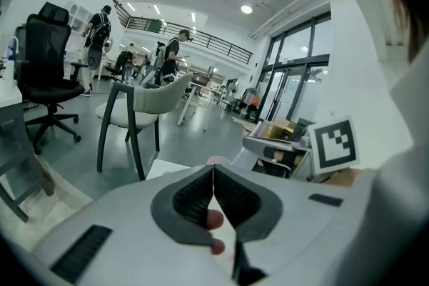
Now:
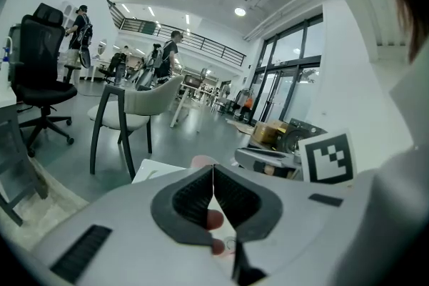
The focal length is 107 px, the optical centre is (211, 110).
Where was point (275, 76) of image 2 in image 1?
[282, 74]
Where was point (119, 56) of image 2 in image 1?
[125, 55]
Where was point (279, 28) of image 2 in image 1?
[286, 26]
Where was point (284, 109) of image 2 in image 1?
[291, 109]
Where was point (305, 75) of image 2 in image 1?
[312, 74]
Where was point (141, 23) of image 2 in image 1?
[147, 22]
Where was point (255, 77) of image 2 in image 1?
[262, 75]
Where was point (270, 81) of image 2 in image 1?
[278, 79]
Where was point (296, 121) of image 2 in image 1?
[304, 120]
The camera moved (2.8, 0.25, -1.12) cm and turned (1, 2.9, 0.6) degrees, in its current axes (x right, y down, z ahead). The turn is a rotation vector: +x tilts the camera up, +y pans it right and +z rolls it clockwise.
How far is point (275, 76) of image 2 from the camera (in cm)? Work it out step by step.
Same point in image 1: (282, 74)
Lens distortion: too large to triangulate
Depth ~ 358.2 cm
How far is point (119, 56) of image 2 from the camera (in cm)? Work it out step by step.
Same point in image 1: (125, 55)
Lens distortion: too large to triangulate
Depth ~ 278.4 cm
